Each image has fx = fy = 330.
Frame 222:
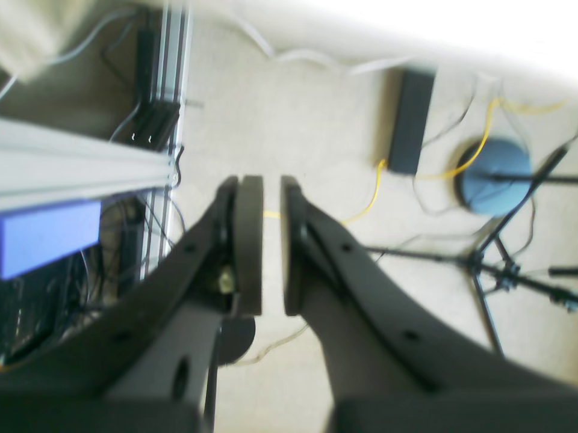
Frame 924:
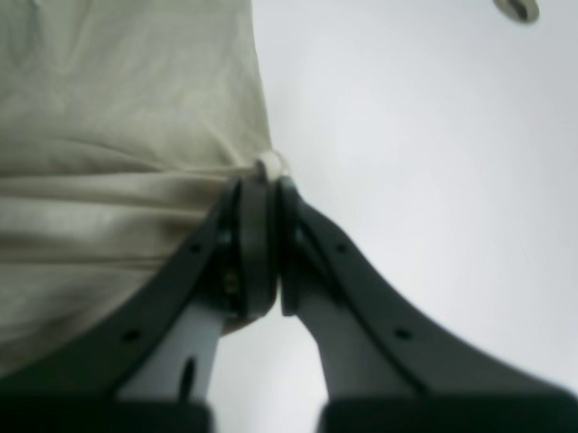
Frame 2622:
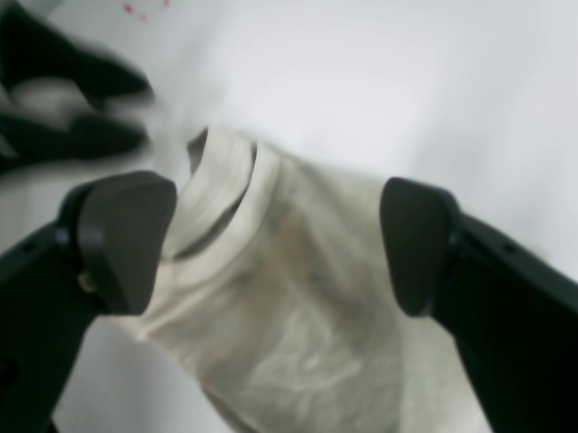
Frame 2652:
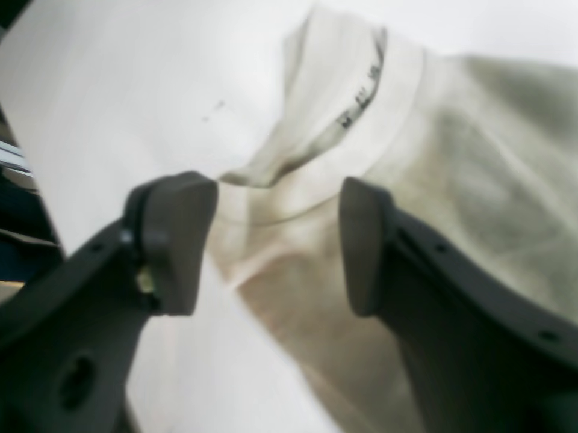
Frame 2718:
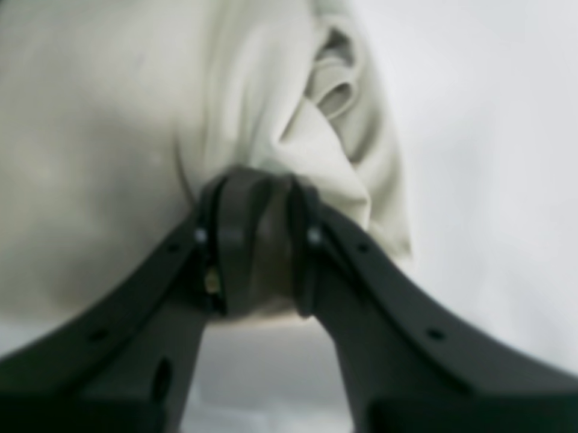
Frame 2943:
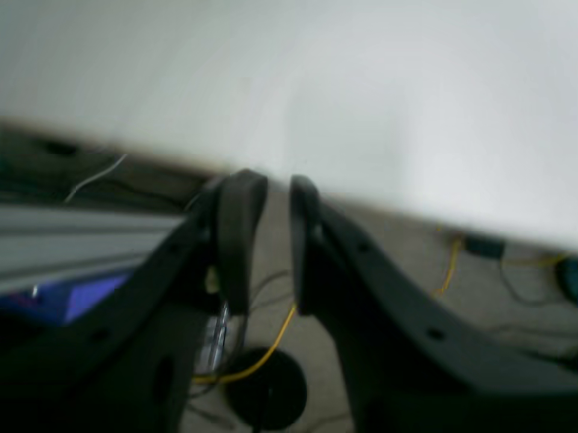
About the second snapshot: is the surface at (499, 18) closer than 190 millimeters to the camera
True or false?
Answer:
false
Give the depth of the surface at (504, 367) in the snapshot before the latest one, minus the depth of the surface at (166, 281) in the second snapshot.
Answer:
-21 millimeters
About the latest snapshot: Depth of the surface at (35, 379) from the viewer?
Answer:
around 44 millimeters
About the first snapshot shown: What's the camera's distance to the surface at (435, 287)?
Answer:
around 989 millimeters
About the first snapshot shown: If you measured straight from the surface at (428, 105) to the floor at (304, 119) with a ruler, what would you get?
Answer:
around 320 millimeters
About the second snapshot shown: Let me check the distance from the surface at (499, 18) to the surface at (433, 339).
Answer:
around 460 millimeters
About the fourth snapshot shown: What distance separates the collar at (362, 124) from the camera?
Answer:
around 216 millimeters
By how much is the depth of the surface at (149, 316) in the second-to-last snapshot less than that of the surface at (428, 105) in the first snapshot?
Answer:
804 millimeters
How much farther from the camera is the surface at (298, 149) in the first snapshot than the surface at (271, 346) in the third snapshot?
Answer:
603 millimeters
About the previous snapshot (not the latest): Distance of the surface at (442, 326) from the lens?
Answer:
around 60 millimeters
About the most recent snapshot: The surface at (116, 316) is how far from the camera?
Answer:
around 59 millimeters
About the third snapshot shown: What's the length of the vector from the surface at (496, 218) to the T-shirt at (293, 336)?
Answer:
around 169 millimeters
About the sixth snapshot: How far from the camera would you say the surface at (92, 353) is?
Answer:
around 50 millimeters
